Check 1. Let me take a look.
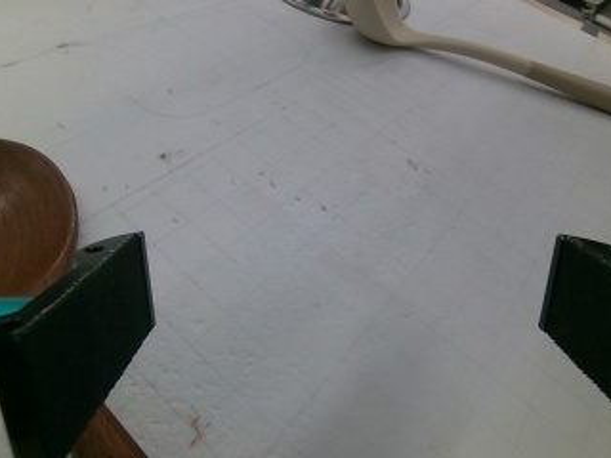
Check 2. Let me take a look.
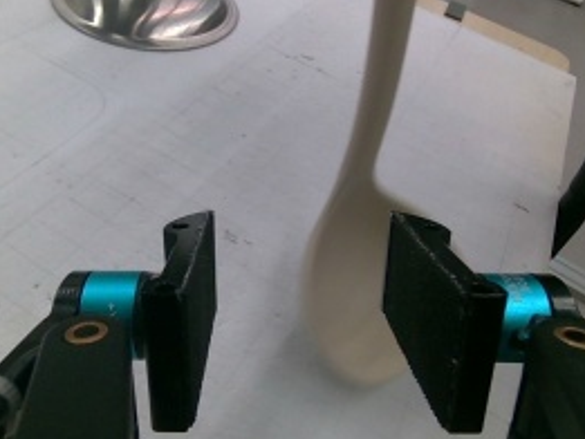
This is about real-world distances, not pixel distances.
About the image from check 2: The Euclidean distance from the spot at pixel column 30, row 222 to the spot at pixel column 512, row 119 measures 14.1 in.
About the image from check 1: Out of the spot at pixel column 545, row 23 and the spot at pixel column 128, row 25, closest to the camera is the spot at pixel column 128, row 25.
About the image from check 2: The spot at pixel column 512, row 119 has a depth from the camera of 15.8 in.
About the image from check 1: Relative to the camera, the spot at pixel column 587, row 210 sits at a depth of 10.4 in.
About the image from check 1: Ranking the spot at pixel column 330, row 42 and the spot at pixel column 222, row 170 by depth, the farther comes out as the spot at pixel column 330, row 42.
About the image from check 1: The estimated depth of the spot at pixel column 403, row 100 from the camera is 11.9 in.
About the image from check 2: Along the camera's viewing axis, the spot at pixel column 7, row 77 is 11.6 in out.
